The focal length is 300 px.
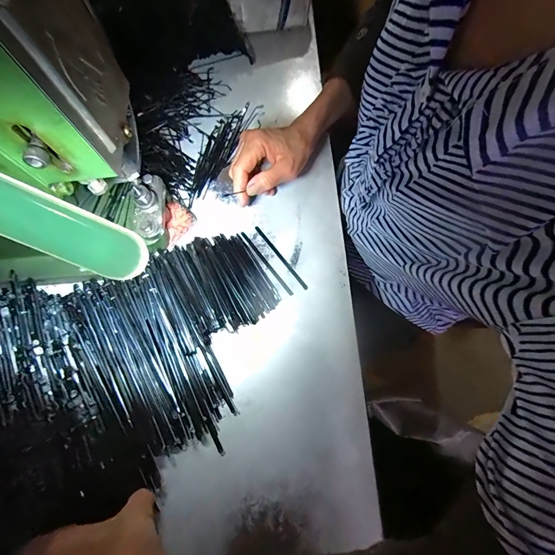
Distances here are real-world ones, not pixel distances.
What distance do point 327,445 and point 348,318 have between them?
13.4cm

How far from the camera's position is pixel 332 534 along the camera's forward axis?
0.912 feet

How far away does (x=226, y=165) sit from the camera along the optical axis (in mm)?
404

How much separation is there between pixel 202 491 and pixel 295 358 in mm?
159

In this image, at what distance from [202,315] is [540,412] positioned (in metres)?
0.278

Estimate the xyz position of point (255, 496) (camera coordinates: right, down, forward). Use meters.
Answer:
(-0.022, 0.217, 0.296)

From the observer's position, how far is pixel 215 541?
286 millimetres

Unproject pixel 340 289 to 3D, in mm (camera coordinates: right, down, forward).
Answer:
(74, 15, 352)

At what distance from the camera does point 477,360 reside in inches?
27.96

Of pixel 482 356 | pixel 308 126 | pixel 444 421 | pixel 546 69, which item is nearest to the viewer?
pixel 546 69

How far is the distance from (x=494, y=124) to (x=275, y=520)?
0.358 m

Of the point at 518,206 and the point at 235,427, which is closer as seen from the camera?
the point at 518,206

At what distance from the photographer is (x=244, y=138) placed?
34.1cm

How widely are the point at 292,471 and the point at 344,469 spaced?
5.1 centimetres

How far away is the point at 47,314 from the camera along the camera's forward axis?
0.321 metres

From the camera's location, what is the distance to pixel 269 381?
1.081ft

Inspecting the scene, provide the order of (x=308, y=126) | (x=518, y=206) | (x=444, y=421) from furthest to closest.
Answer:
(x=444, y=421), (x=308, y=126), (x=518, y=206)

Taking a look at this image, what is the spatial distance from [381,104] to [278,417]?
0.306 meters

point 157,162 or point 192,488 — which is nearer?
point 192,488

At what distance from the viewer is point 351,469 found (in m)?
0.297

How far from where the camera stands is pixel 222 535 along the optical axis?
0.288 metres

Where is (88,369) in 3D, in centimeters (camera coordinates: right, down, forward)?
(-19.1, 9.3, 30.3)

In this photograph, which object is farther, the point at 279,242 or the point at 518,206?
the point at 279,242
